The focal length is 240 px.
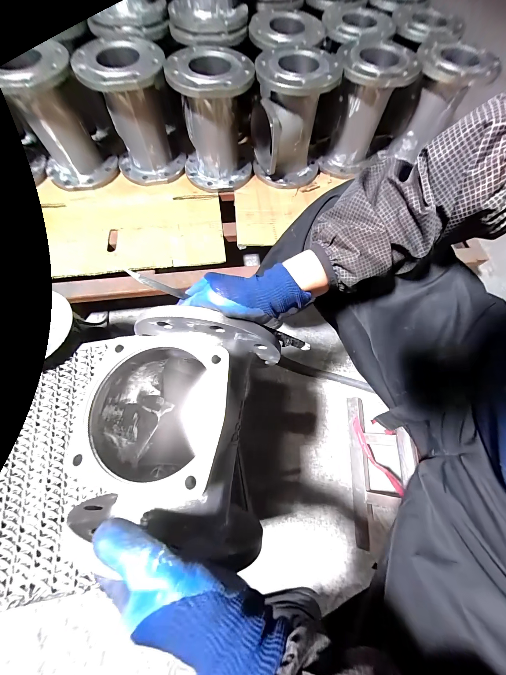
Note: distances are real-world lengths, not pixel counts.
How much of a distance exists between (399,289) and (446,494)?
0.852 feet

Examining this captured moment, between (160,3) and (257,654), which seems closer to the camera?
(257,654)

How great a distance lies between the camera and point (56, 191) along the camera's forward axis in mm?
722

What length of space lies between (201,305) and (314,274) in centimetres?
13.1

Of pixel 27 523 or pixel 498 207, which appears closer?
pixel 498 207

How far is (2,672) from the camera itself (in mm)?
445

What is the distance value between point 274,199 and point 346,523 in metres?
0.917

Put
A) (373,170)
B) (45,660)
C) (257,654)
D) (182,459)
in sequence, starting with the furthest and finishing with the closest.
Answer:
(45,660)
(182,459)
(373,170)
(257,654)

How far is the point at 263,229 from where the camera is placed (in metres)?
0.711

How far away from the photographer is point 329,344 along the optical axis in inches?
28.65

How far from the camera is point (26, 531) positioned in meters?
0.370

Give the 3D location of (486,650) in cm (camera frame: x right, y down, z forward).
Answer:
(18.3, 24.5, 18.7)

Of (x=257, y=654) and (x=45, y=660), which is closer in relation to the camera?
(x=257, y=654)

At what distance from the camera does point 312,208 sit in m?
0.363

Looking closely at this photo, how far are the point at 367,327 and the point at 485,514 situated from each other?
0.235m

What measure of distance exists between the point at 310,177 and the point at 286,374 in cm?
66.9

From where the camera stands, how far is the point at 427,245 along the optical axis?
23.5 centimetres

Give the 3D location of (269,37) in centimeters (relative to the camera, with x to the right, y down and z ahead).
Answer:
(4.7, -87.2, 69.5)

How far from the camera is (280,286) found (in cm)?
25.7

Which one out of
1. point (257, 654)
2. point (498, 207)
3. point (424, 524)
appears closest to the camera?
point (257, 654)

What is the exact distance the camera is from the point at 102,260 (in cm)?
63.4

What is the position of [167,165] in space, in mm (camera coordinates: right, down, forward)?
(-271, -546, 758)

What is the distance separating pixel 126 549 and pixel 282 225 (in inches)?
29.32
